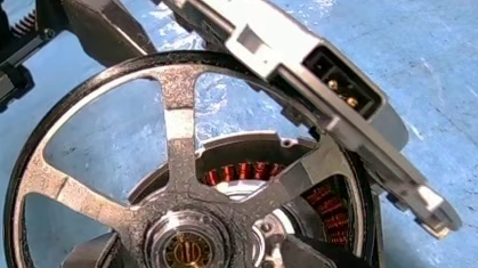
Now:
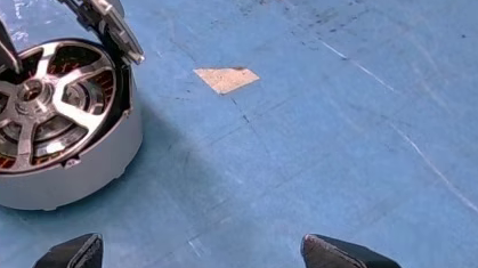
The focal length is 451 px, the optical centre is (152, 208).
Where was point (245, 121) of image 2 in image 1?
out of view
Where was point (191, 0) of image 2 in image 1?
[473, 42]
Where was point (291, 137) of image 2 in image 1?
out of view
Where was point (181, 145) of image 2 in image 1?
out of view
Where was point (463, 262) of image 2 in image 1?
out of view
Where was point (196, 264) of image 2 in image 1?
out of view
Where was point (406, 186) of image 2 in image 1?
out of view
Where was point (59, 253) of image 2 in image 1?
on the gripper
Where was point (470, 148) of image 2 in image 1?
out of view
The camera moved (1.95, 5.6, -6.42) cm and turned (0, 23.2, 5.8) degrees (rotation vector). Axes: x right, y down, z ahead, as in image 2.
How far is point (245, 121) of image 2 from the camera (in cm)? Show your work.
Same point in image 1: out of view, so can't triangulate
Estimated depth ≈ 22.2 cm
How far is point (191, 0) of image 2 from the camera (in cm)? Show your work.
Same point in image 1: (473, 42)
Lens distortion: too large to triangulate
Estimated depth ≈ 29.6 cm
